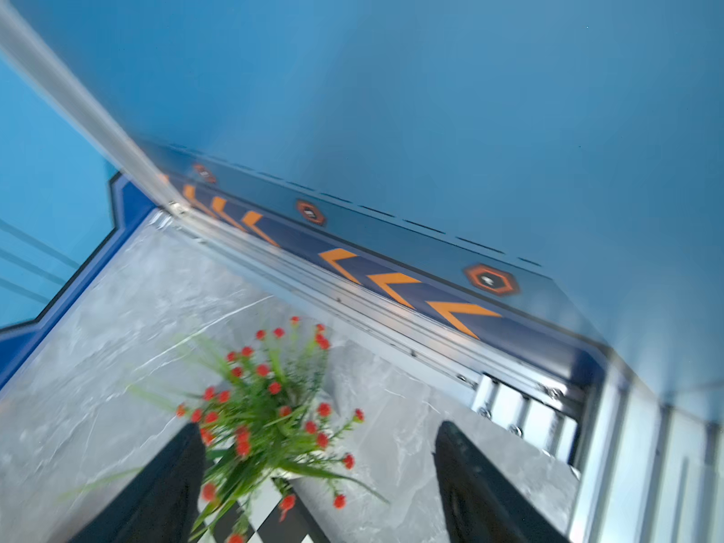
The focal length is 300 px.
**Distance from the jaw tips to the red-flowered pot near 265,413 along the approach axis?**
Close to 9.5 centimetres.

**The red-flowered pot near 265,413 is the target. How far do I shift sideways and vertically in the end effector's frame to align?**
Aligning the claw with the red-flowered pot near 265,413 in gripper coordinates takes 4.1 centimetres to the left and 10.6 centimetres down.

